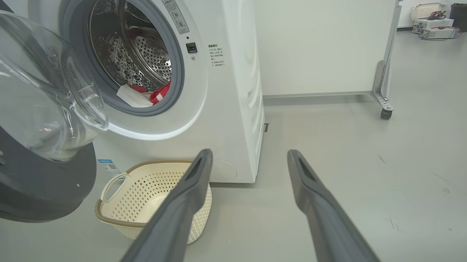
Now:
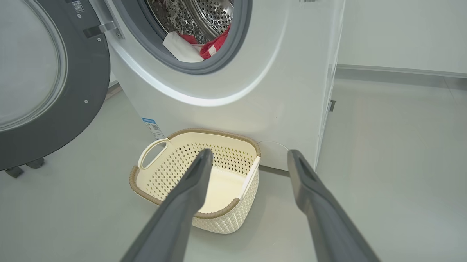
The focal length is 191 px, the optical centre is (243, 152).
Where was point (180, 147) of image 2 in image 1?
[139, 179]
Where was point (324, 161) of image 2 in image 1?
[265, 171]
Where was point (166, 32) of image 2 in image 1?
[118, 84]
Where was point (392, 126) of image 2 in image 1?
[311, 137]
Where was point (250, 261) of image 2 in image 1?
[211, 260]
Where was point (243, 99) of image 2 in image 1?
[188, 131]
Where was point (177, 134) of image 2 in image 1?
[135, 168]
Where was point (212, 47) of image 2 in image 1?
[159, 94]
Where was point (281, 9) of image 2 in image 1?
[203, 69]
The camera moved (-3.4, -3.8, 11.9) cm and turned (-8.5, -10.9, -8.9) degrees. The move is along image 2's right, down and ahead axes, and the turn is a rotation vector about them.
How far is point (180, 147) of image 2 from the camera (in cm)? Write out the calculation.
In image 1: (139, 179)
Lens distortion: small
Corrected for the turn = (139, 179) rotated by (8.5, 10.9, 8.9) degrees = (182, 137)
Parallax in y = 137 - 147 = -10 px
Pixels from centre = 137 - 152 = -15 px
Depth = (focal length * move down - pixels from centre * move ahead) / parallax = (191 * (-3.8) - (-15) * 11.9) / (-10) = (-725.8 - (-178.5)) / (-10) = -547.3 / (-10) = 54.7 cm
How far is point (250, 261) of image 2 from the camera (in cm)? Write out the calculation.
In image 1: (211, 260)
Lens distortion: small
Corrected for the turn = (211, 260) rotated by (8.5, 10.9, 8.9) degrees = (236, 221)
Parallax in y = 221 - 261 = -40 px
Pixels from centre = 221 - 152 = 69 px
Depth = (focal length * move down - pixels from centre * move ahead) / parallax = (191 * (-3.8) - 69 * 11.9) / (-40) = (-725.8 - 821.1) / (-40) = -1546.9 / (-40) = 38.7 cm
